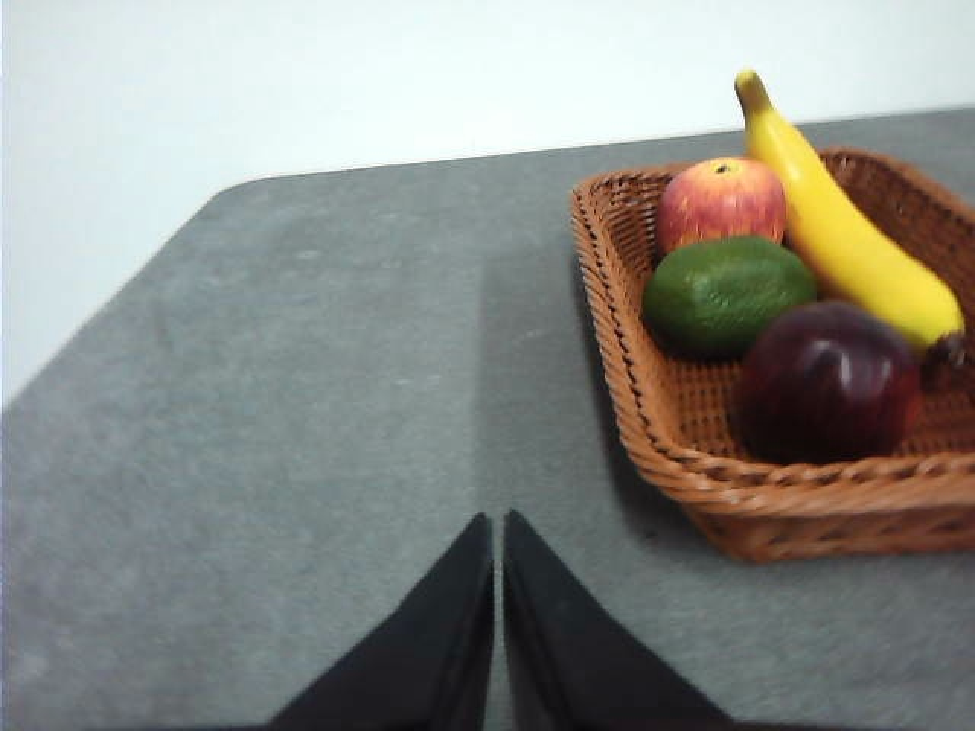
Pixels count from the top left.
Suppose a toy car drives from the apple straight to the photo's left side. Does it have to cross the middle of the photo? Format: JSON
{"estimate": "yes"}
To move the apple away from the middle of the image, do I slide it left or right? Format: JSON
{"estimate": "right"}
